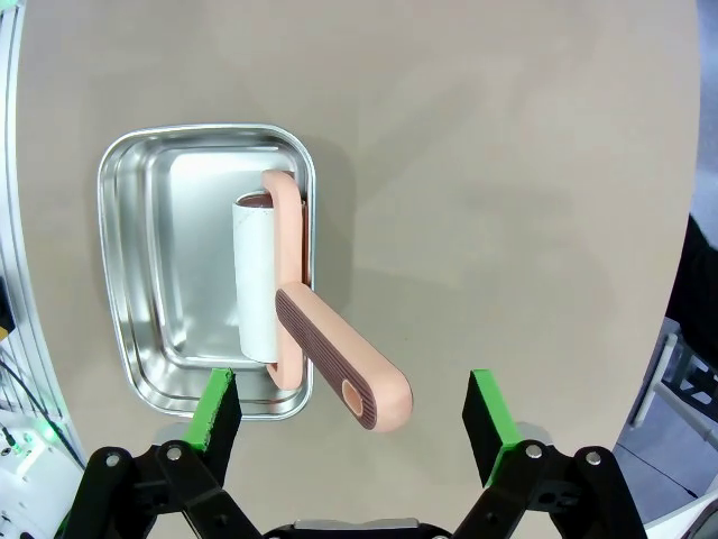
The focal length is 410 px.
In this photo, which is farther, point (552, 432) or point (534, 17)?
point (552, 432)

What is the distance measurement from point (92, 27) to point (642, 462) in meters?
2.432

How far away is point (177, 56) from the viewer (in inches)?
8.78

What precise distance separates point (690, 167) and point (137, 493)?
17.32 inches

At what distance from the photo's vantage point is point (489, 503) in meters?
0.078

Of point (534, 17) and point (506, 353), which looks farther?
point (506, 353)

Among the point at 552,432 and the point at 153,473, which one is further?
the point at 552,432

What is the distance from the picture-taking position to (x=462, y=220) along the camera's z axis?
0.277m

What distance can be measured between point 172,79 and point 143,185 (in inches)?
2.92

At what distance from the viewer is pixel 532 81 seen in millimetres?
248

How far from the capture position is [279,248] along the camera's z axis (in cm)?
21.2

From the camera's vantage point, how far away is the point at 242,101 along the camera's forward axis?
23.9cm

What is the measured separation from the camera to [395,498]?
36.3 centimetres

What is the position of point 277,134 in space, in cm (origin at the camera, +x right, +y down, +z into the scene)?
(-4.3, -7.3, 19.8)

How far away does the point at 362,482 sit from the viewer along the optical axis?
1.150ft

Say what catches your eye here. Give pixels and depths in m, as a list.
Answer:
- pan (147, 225): 0.250 m

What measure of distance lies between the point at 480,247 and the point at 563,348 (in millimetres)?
129

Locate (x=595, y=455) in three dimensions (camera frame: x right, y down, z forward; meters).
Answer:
(0.062, 0.048, 0.088)
